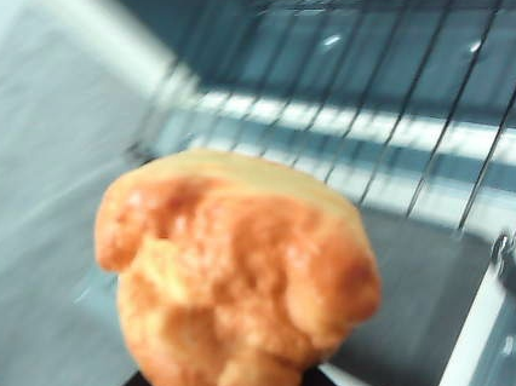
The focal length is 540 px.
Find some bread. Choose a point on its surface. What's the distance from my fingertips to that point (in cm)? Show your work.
Where the fingertips would meet: at (230, 348), depth: about 12.3 cm
Bread: at (234, 287), depth: about 8.1 cm
Ahead = object depth - fingertip depth = 8.1 - 12.3 = -4.2 cm
Right of the fingertips: about 0.0 cm
Down from the fingertips: about -1.9 cm
Total distance = sqrt(ahead^2 + right^2 + down^2) = sqrt((-4.2)^2 + 0.0^2 + (-1.9)^2) = 4.6 cm
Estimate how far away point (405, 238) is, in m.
0.316
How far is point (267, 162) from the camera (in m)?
0.109
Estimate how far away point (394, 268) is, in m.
0.313
